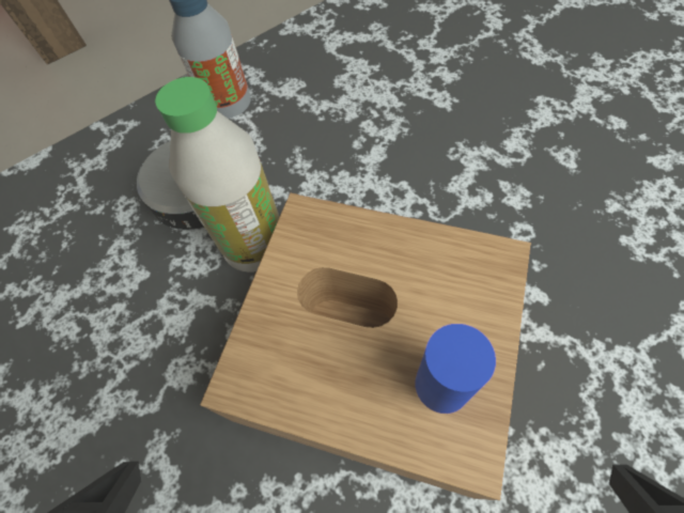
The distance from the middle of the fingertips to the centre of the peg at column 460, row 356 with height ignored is 0.064 m.
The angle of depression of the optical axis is 62 deg.
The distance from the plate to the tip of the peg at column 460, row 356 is 0.061 m.
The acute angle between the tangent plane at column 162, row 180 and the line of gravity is 90 deg.
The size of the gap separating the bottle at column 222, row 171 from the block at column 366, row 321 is 0.012 m.
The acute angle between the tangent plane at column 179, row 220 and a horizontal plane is 90 deg.
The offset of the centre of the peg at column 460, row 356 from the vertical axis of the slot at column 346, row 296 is 0.079 m.
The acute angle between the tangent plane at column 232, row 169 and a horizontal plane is 65 deg.
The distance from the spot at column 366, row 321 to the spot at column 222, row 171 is 0.151 m.
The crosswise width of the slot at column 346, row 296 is 0.034 m.
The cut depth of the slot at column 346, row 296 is 0.057 m.
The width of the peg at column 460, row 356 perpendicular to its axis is 0.031 m.
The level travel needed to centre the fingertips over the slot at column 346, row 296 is 0.108 m.
